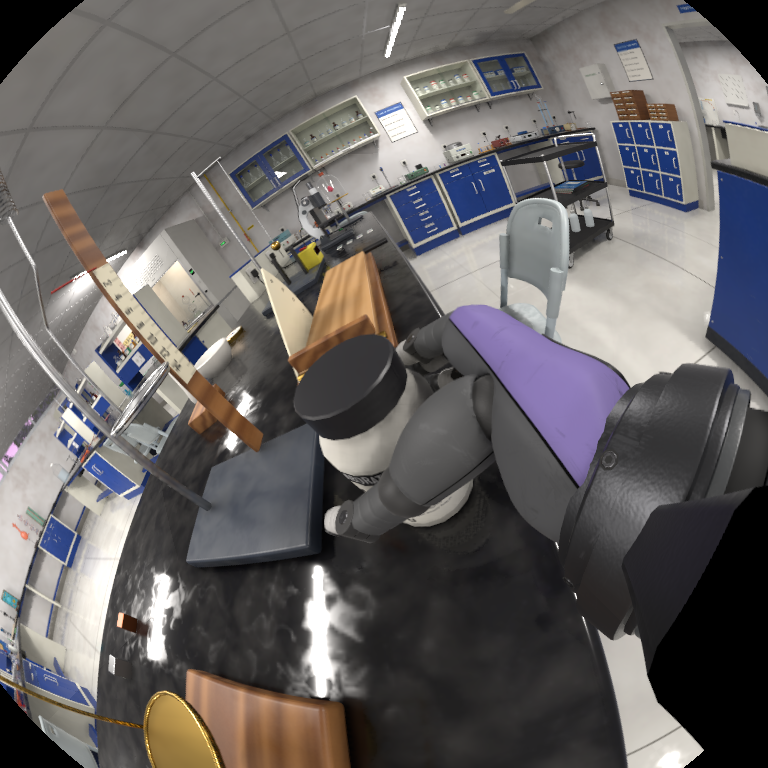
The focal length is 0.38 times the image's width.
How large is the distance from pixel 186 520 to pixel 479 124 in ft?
15.156

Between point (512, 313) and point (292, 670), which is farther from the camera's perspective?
point (512, 313)

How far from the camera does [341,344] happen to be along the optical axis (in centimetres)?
16.5

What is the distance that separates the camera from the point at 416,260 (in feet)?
10.786

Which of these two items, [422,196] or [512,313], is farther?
[422,196]

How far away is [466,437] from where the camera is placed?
0.261 ft

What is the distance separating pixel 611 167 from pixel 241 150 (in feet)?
16.477

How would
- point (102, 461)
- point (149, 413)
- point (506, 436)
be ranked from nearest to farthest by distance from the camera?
1. point (506, 436)
2. point (102, 461)
3. point (149, 413)

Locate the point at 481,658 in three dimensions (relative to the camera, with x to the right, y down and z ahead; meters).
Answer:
(0.056, 0.159, 0.110)

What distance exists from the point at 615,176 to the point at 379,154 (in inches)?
131.06

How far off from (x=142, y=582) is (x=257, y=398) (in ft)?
1.286

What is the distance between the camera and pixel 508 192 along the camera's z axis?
9.298ft

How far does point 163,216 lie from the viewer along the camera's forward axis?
2.929 metres

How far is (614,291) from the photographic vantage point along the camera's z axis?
4.622ft

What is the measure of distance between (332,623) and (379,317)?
1.237 feet

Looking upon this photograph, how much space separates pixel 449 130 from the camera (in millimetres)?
2751

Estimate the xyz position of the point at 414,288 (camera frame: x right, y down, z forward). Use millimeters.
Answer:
(53, -165, 488)

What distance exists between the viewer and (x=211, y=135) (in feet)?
6.035

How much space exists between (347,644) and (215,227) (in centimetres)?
453.5

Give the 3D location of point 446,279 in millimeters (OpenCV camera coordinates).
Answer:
(575, -961, 2545)

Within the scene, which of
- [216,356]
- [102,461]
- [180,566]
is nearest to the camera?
[180,566]

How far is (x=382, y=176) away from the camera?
123.38 inches

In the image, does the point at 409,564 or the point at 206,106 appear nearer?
the point at 409,564
